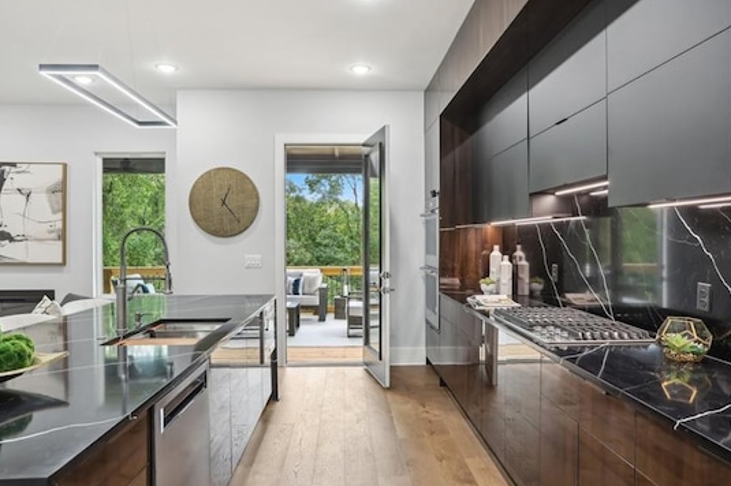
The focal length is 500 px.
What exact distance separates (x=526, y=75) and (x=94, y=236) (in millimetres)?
4979

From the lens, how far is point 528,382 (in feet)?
7.14

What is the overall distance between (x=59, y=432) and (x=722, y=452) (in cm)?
139

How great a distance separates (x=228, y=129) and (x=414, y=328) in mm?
2758

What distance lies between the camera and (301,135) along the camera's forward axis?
503 centimetres

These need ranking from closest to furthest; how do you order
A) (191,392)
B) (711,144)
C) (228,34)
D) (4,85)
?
(711,144)
(191,392)
(228,34)
(4,85)

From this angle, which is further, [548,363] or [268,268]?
[268,268]

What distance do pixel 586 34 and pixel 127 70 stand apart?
3.87 metres

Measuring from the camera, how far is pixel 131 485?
1.32 metres

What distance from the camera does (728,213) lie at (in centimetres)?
174

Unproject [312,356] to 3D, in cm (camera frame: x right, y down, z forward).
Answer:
(-58, 125, 550)

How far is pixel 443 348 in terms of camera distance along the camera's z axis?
13.4ft

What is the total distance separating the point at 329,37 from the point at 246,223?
6.82ft

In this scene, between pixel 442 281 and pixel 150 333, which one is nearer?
pixel 150 333

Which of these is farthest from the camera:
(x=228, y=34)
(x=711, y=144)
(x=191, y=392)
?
(x=228, y=34)

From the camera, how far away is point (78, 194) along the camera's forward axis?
5.71m

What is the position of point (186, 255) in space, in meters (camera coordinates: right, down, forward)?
(-1.80, 0.13, 5.05)

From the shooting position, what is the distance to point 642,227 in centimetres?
223

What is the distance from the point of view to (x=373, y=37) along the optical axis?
3.74 m

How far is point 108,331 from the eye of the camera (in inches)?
88.9

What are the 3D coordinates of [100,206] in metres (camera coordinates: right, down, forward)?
(-3.08, -0.42, 5.85)

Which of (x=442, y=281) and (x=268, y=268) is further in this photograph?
(x=268, y=268)

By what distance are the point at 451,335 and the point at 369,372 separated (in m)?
1.27
